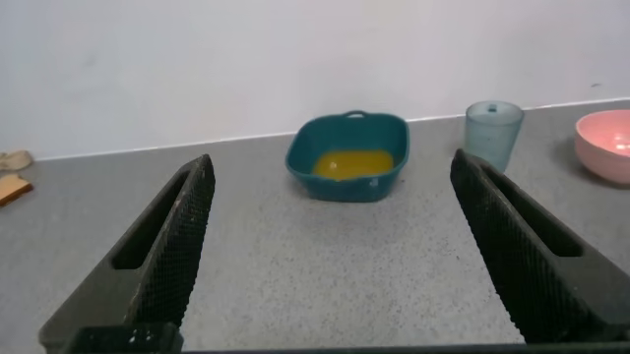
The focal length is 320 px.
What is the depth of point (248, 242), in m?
0.532
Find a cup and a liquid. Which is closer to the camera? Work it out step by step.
Cup: at (493, 133), depth ~ 49.9 cm
Liquid: at (351, 162), depth ~ 65.4 cm
Depths: 49.9 < 65.4
Closer: cup
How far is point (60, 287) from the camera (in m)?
0.524
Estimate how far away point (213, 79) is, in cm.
75.7
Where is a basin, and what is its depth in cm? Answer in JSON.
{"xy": [300, 162], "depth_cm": 61.0}
